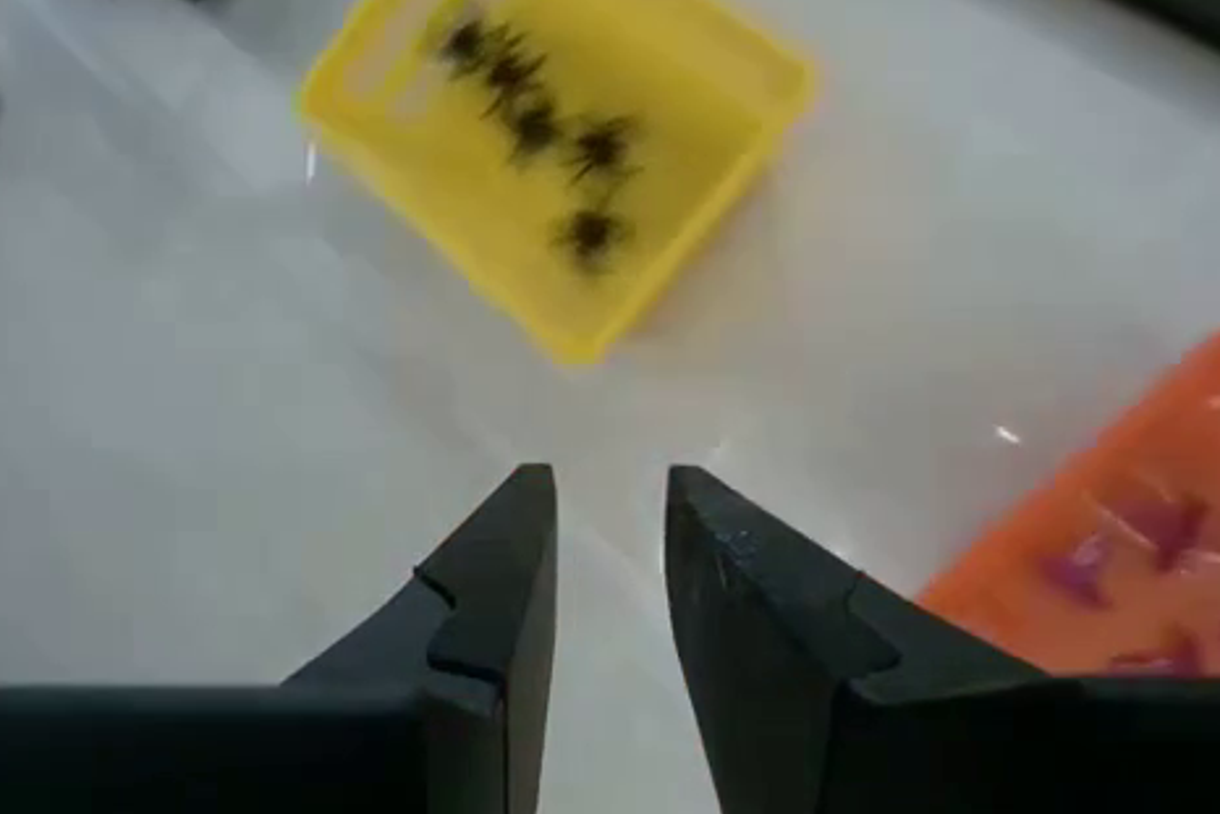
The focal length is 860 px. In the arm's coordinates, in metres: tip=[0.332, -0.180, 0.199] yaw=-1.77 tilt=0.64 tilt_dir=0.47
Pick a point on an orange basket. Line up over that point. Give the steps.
Orange basket: pixel (1189, 561)
Where the gripper would land: (826, 495)
Gap right in the image ≈ 0.100 m
Gap up in the image ≈ -0.019 m
Image right, in the arm's axes = (cos(yaw), sin(yaw)) = (cos(-1.77), sin(-1.77)) = (-0.198, -0.980)
Image up, in the arm's axes = (-sin(yaw), cos(yaw)) = (0.980, -0.198)
Move = gap right · image right + gap up · image up = 0.100 · (-0.198, -0.980) + (-0.019) · (0.980, -0.198) = (-0.038, -0.094) m
New position = tip + move = (0.332, -0.180) + (-0.038, -0.094) = (0.294, -0.274) m
Length of the move = √((-0.038)² + (-0.094)²) = 0.101 m
Lined up already (within 0.02 m)? 0.101 ≥ 0.02, so no
